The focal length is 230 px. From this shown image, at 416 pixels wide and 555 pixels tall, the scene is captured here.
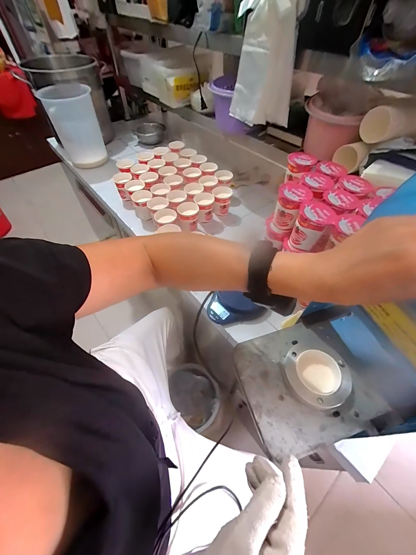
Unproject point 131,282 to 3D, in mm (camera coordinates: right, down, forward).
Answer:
(-99, 6, 305)

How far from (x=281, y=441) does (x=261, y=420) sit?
0.04 meters

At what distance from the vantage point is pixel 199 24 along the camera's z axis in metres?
0.68

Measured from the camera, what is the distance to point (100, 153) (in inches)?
39.41

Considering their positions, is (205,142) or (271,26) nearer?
(271,26)

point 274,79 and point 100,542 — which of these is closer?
point 100,542

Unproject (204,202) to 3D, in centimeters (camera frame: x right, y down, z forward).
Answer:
(-1.2, -24.7, 77.3)

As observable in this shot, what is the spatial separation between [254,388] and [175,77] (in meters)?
1.07

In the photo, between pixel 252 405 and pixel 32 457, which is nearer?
pixel 32 457

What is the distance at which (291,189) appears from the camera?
490 millimetres

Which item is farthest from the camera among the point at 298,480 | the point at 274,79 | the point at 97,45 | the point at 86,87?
the point at 97,45

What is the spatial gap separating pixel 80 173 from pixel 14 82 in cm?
154.2

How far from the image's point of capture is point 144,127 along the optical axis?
1.23 meters

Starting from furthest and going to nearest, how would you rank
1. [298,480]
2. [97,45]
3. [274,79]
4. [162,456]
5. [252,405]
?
[97,45] > [274,79] > [162,456] > [252,405] > [298,480]

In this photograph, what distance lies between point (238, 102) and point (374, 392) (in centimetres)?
76.6

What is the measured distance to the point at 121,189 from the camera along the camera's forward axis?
85.1cm

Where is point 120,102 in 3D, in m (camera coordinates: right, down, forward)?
(-0.561, -1.121, 1.492)

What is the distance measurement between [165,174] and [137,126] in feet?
2.10

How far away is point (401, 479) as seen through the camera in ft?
3.36

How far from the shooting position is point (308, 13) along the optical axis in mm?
495

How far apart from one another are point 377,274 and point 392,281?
1.2 centimetres

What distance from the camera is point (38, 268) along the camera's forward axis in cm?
22.1

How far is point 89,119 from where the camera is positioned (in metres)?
0.91
